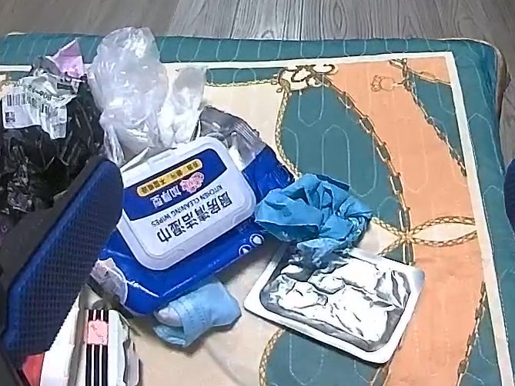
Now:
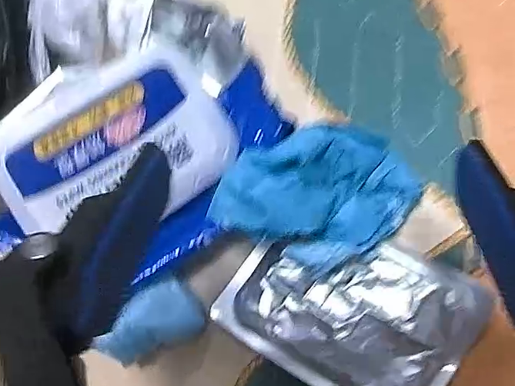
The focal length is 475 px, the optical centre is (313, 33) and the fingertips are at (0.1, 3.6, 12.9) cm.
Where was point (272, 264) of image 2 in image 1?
[285, 265]
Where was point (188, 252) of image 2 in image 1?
[229, 263]
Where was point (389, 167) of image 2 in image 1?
[351, 201]
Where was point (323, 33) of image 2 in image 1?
[300, 139]
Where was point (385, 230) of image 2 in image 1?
[352, 236]
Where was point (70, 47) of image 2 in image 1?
[139, 139]
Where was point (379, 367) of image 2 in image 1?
[360, 320]
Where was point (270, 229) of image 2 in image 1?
[291, 225]
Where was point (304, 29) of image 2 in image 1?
[288, 137]
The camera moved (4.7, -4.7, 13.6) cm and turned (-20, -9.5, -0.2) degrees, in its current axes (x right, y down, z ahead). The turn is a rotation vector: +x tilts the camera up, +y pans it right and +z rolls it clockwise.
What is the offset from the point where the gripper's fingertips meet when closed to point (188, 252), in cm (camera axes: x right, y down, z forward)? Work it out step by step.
Match in image 1: (229, 263)
Lens distortion: noticeable, but triangulation still works here
With the camera's turn undone = (229, 263) rotated by (20, 9.5, 0.2) degrees = (313, 79)
Parallax in y = 79 - 252 = -173 px
Pixels from centre = 79 - 33 = 46 px
Depth = (focal length × move down - pixels from centre × move ahead) / parallax = (475 × (-4.7) - 46 × 13.6) / (-173) = (-2232.5 - 625.6) / (-173) = -2858.1 / (-173) = 16.5 cm
Right of the camera ≈ -4.8 cm
Down from the camera ≈ 8.5 cm
From the fingertips = (right, down, depth) - fingertips = (-4.8, 8.5, 16.5) - (0.1, 3.6, 12.9) = (-4.9, 4.9, 3.6) cm
Between the fingers? no
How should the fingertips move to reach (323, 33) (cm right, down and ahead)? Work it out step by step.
Match in image 1: (300, 139)
Lens distortion: small
With the camera's turn undone = (300, 139) rotated by (20, 9.5, 0.2) degrees = (379, -29)
Parallax in y = -29 - 33 = -62 px
Pixels from centre = -29 - 33 = -62 px
Depth = (focal length × move down - pixels from centre × move ahead) / parallax = (475 × (-4.7) - (-62) × 13.6) / (-62) = (-2232.5 - (-843.2)) / (-62) = -1389.3 / (-62) = 22.4 cm
Right of the camera = (x - centre x) × depth / focal length = (323 - 313) × 22.4 / 475 = 0.5 cm
Down from the camera = (y - centre y) × depth / focal length = (33 - 33) × 22.4 / 475 = 0.0 cm
From the fingertips = (right, down, depth) - fingertips = (0.5, 0.0, 22.4) - (0.1, 3.6, 12.9) = (0.4, -3.6, 9.5) cm
Between the fingers? no
